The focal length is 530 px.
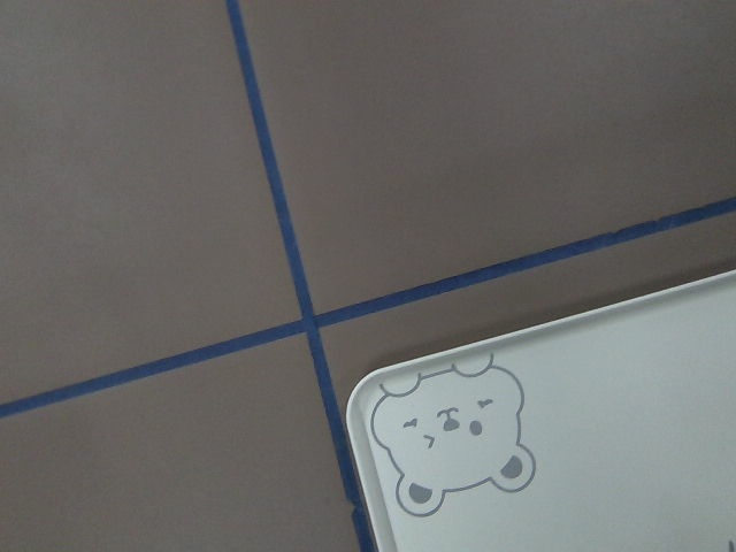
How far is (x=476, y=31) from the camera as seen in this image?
413 millimetres

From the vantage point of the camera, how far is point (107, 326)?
0.42 meters

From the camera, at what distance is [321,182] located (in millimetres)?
413

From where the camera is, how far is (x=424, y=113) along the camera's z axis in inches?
16.20

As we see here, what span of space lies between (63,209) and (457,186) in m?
0.31

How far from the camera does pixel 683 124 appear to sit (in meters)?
0.40

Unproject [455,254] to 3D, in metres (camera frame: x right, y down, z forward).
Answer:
(0.066, -0.018, 0.403)

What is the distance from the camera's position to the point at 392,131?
41.2cm

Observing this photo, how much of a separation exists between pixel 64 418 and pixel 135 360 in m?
0.07

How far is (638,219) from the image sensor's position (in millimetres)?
396

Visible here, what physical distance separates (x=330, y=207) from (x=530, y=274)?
15.9cm

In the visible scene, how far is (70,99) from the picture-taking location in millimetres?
431

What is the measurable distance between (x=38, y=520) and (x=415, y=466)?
29.2 cm

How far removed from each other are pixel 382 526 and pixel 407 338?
0.447ft

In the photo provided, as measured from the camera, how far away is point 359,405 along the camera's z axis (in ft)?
1.30

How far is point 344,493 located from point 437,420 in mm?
88

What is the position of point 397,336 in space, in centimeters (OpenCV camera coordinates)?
(2.1, 4.3, 40.1)

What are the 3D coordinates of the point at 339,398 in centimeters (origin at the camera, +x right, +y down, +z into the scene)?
(-2.2, 8.9, 40.1)
